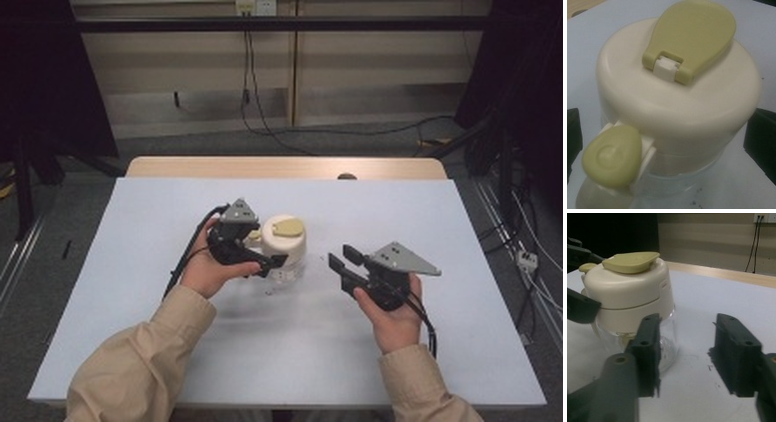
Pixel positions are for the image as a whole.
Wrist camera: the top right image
The distance from the camera to the spot at pixel (744, 151) comes out to 199 millimetres.
The actual distance between the cream lid located at (677, 99) and the olive flip cap located at (695, 36) is close to 32 millimetres.
The distance of the spot at pixel (731, 49) from the spot at pixel (662, 58) is about 42 millimetres.
The estimated depth of the olive flip cap located at (695, 36) from the camera is 86 millimetres.
